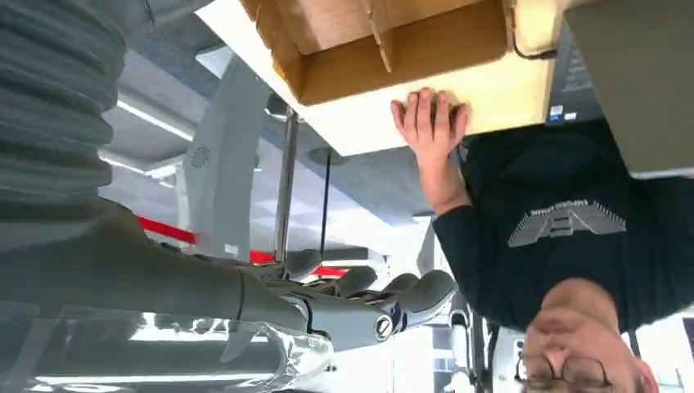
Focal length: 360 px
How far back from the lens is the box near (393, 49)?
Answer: 0.323 m.
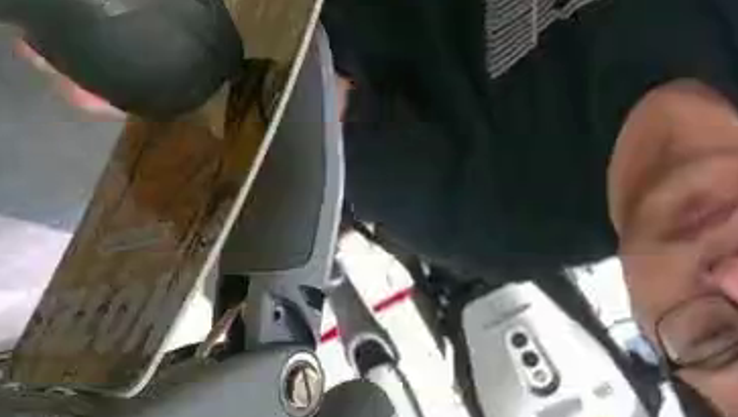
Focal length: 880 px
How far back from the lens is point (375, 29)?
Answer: 0.852 m.
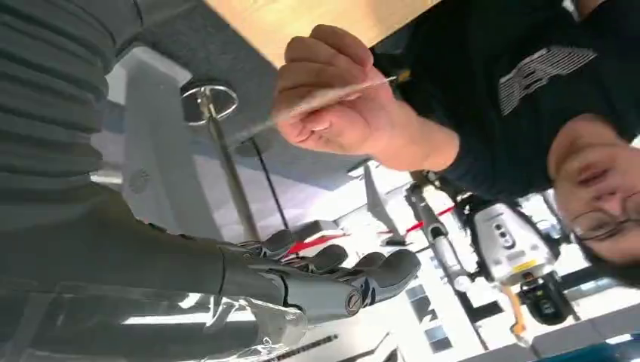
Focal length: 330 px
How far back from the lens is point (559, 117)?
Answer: 0.653 m.
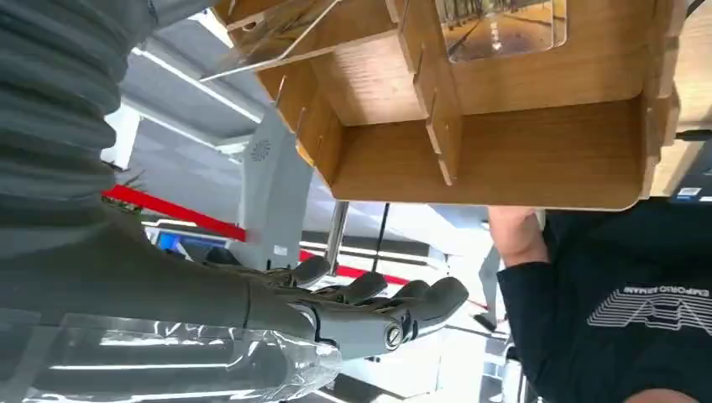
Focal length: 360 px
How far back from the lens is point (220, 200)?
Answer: 4.249 m.
